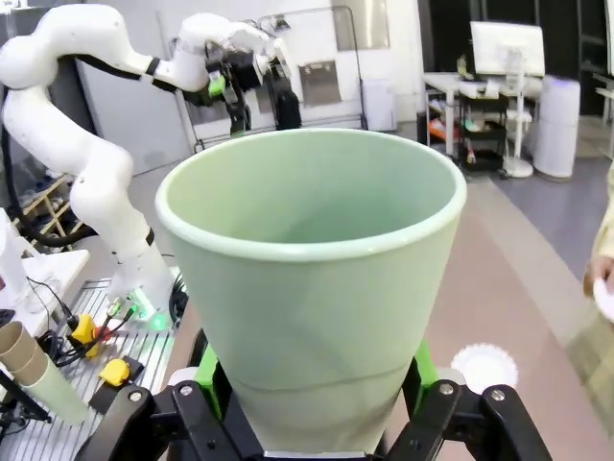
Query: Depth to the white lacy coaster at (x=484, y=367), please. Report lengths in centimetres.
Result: 40.4 cm
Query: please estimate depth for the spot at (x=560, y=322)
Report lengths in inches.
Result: 53.7 in
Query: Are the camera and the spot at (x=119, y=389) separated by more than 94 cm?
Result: no
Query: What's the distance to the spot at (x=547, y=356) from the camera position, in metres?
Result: 0.391 m
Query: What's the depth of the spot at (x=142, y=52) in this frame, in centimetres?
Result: 330.1 cm
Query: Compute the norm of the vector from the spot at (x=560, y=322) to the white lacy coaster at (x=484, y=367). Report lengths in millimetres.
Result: 1404 mm
